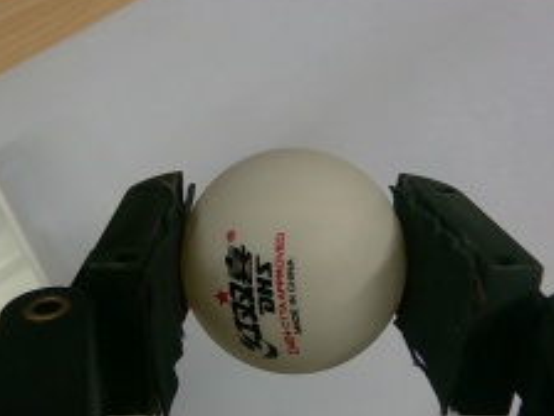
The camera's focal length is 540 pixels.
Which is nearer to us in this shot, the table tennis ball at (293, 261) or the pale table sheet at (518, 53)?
the table tennis ball
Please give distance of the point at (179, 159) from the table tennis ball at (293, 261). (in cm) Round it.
roughly 24 cm
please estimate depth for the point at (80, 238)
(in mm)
roughly 288 mm
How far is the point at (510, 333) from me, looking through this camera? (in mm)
roughly 78 mm
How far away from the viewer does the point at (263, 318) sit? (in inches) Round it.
roughly 3 in
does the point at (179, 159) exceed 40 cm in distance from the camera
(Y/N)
N
